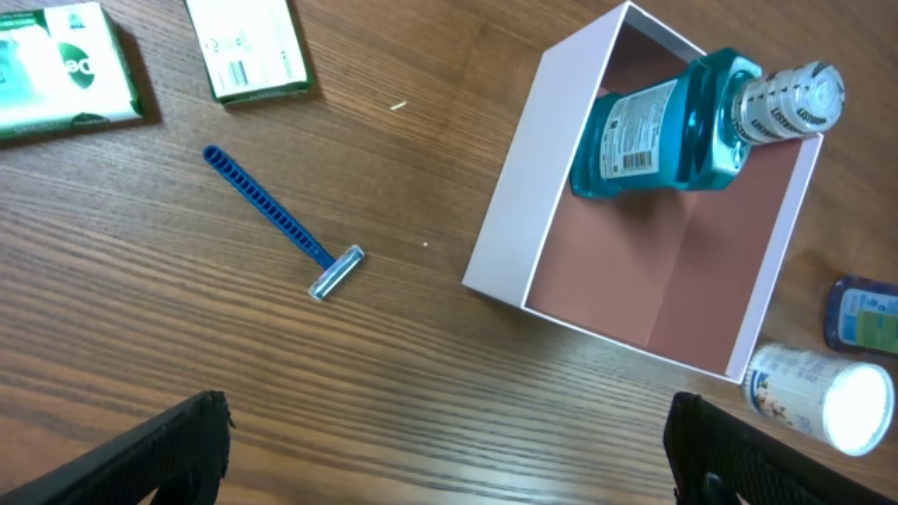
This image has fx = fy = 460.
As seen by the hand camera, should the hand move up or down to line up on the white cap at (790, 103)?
up
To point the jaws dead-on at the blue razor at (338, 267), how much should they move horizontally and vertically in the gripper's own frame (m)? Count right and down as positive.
(-0.07, 0.07)
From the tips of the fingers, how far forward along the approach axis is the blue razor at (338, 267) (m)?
0.19
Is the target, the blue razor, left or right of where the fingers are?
left
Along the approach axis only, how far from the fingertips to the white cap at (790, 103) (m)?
0.14
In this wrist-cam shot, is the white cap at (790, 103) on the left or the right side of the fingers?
right
